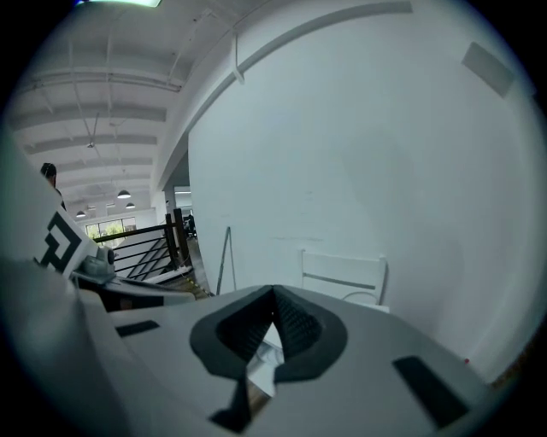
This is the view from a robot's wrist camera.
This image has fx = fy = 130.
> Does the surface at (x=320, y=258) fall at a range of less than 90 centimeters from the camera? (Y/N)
Y.
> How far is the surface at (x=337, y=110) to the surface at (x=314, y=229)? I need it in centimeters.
About 49.4 centimeters.
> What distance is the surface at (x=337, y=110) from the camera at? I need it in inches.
About 15.2 inches.
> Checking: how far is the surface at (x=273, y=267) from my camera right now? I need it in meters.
About 0.702 meters.
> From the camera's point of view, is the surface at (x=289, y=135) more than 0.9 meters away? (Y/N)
N.
